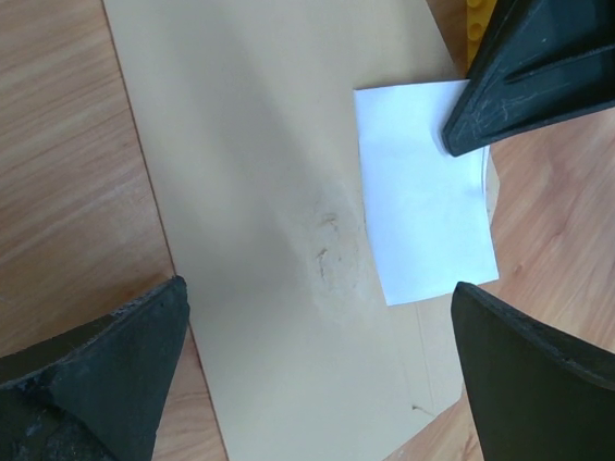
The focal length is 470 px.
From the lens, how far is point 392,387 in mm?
220

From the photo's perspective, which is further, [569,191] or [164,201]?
[569,191]

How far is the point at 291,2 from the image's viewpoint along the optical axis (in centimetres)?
17.4

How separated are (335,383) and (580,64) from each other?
167mm

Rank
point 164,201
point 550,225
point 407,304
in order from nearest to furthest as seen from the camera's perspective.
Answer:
point 164,201, point 407,304, point 550,225

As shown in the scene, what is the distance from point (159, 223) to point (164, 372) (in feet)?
0.153

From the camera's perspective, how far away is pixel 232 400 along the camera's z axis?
16.9cm

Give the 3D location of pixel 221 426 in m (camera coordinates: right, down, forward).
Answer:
(-0.031, 0.070, 0.167)

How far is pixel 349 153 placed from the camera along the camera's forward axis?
195 millimetres

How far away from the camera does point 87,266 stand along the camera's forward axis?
138mm

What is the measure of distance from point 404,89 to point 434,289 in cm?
9.5

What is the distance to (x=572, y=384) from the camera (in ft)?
0.251

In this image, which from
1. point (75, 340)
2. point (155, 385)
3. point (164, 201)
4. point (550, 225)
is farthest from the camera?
point (550, 225)

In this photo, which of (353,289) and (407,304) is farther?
(407,304)

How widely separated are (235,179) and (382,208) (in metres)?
0.072

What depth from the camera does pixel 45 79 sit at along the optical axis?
0.128 metres

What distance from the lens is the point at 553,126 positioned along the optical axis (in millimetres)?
301

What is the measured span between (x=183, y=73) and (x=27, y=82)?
44 mm

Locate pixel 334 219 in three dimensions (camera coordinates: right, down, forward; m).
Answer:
(0.011, -0.005, 0.193)

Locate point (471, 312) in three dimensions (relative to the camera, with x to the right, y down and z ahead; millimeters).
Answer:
(46, 23, 129)

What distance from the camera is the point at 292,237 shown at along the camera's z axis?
7.11 inches

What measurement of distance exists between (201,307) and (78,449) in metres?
0.077

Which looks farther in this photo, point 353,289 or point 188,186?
point 353,289
